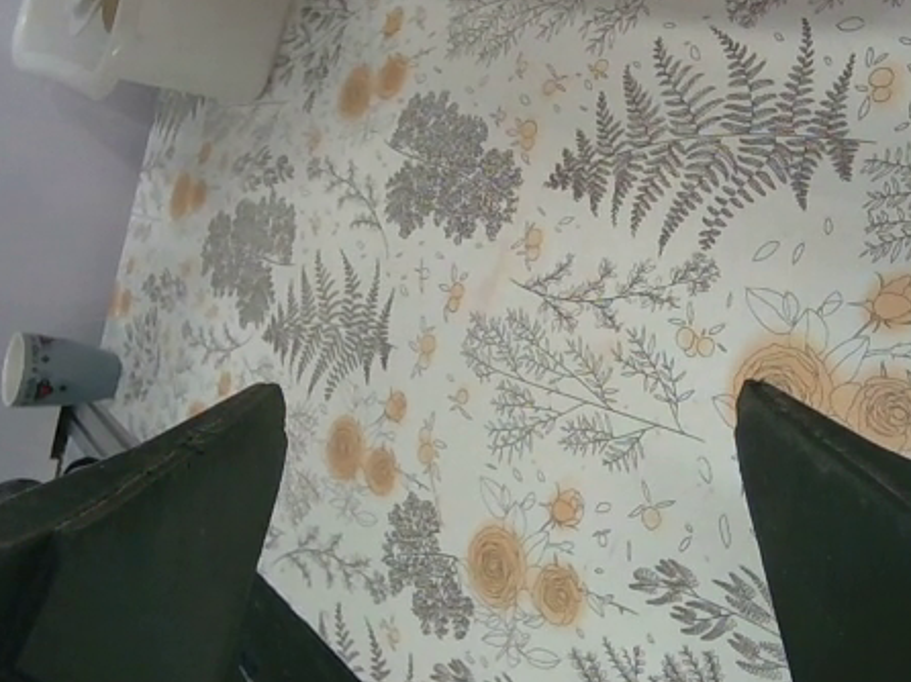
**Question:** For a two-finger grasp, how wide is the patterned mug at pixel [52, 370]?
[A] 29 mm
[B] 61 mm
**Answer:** B

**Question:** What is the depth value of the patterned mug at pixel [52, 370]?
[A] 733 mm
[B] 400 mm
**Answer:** A

